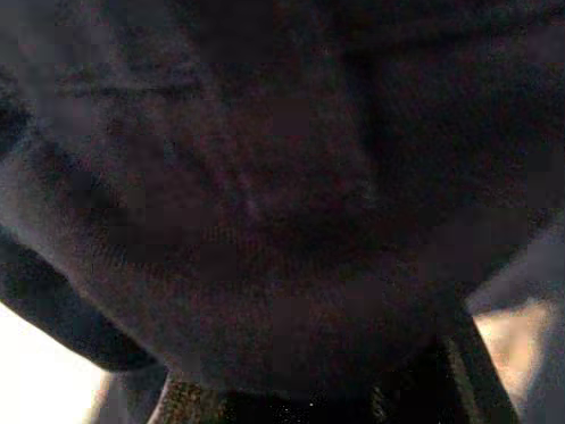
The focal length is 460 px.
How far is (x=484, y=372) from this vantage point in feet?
0.21

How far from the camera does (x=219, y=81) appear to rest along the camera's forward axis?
55 mm

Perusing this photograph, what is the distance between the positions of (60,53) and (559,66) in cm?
6.6

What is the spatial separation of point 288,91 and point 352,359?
1.34 inches

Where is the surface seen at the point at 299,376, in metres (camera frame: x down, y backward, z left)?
(0.020, -0.059, -0.002)

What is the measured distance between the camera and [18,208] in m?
0.07

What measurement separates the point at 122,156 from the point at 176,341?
2.6 cm

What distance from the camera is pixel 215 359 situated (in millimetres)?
59

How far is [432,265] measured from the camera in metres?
0.06

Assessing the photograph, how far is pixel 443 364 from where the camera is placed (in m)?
0.06

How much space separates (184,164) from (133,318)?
0.02 meters

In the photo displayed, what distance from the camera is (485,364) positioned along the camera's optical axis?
6.6 cm

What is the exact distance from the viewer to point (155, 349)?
0.06 metres

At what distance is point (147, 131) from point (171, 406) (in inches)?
1.43

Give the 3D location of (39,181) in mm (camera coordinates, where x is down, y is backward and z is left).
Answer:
(-5, -68, 37)

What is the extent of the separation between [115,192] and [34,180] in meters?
0.01

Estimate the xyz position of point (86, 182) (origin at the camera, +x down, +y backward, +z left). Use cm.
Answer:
(-0.4, -6.5, 2.8)

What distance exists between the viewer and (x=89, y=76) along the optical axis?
6.2 centimetres
